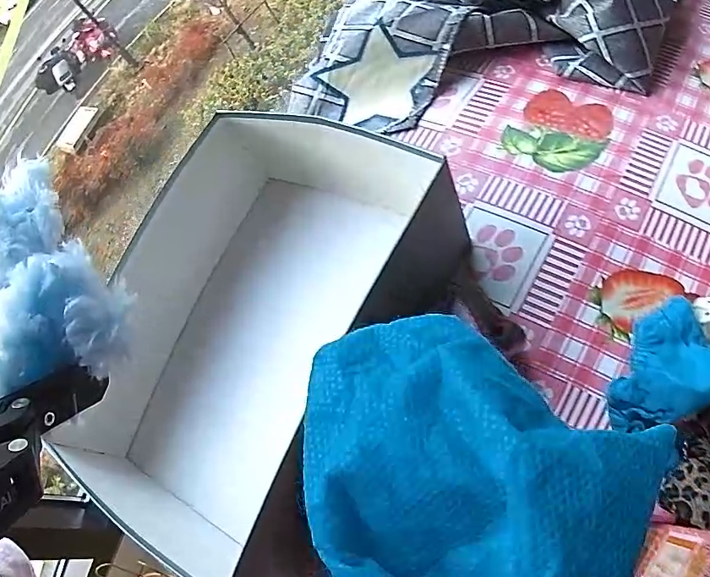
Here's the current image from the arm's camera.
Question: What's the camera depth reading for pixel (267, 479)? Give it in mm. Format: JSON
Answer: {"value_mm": 354}

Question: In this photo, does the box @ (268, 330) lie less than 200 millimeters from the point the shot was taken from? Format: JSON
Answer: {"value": false}

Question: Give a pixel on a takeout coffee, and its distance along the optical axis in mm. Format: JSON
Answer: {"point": null, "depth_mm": null}

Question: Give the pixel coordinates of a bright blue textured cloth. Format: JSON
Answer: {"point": [470, 516]}

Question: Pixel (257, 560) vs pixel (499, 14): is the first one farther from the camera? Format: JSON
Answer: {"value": false}

